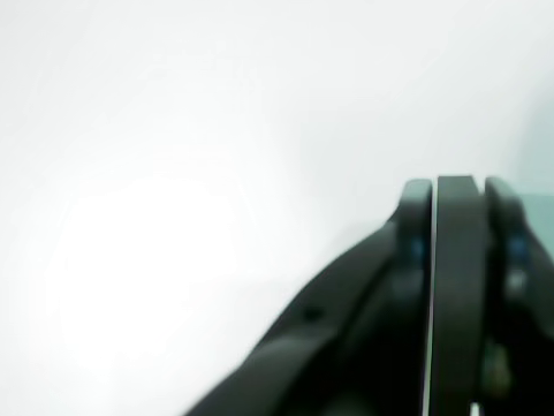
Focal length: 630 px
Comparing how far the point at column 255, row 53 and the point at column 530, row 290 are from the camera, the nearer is the point at column 530, row 290.
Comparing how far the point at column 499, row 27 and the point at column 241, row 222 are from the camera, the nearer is the point at column 499, row 27.
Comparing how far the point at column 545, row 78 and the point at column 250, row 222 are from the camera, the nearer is the point at column 545, row 78.
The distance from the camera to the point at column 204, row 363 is 0.221 meters.
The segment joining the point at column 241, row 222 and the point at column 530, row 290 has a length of 0.134 meters.
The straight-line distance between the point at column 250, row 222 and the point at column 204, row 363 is 0.051 meters.
